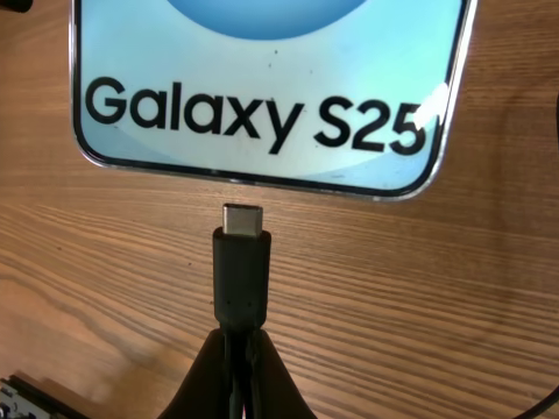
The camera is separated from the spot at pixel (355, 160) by 70 mm.
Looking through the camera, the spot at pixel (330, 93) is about 68 mm away.
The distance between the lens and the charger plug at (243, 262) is 85 mm.
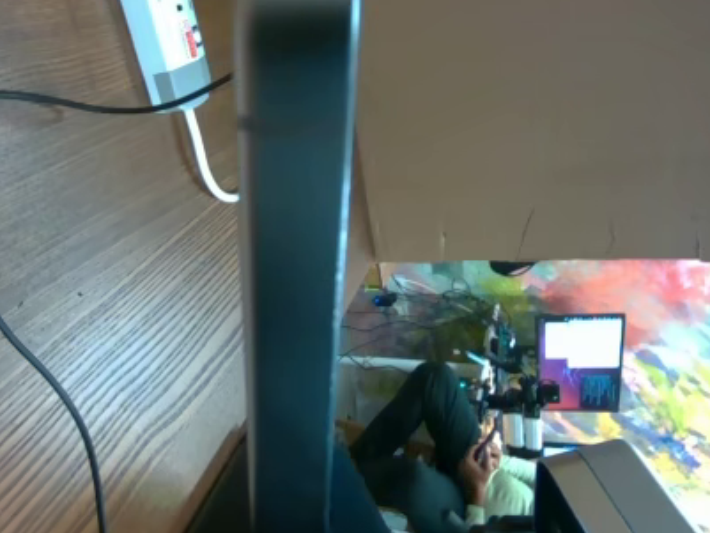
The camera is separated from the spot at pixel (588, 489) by 145 mm.
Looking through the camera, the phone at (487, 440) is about 1915 mm away.
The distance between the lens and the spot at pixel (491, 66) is 747 mm.
